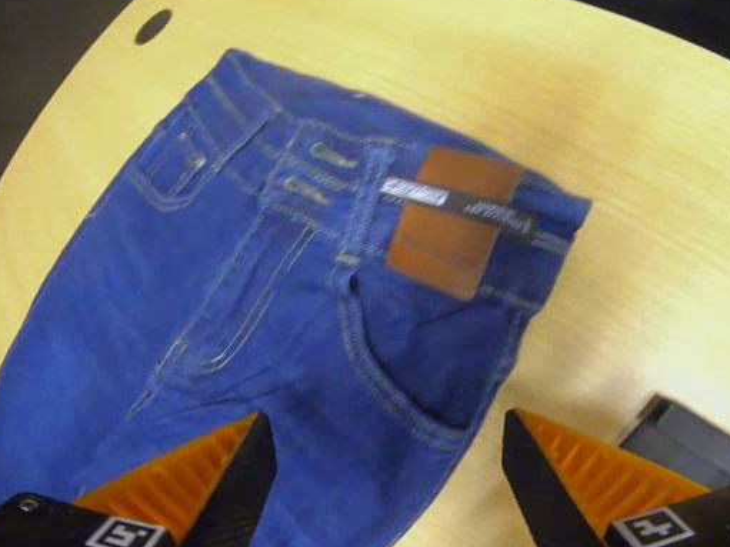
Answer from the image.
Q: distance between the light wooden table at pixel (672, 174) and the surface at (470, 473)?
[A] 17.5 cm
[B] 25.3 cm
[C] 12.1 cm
[A] 17.5 cm
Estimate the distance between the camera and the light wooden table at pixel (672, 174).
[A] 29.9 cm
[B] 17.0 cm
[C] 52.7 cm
[B] 17.0 cm
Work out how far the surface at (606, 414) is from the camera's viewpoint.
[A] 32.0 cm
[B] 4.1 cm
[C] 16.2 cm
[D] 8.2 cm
[C] 16.2 cm
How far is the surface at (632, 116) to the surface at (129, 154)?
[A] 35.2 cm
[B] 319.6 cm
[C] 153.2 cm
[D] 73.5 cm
[A] 35.2 cm
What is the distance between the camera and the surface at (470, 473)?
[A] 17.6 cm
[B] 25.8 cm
[A] 17.6 cm
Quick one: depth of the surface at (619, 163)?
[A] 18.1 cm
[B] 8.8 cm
[A] 18.1 cm
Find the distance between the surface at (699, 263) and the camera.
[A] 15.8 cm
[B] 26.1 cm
[A] 15.8 cm
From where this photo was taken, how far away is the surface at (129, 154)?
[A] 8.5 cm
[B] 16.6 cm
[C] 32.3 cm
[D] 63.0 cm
[C] 32.3 cm
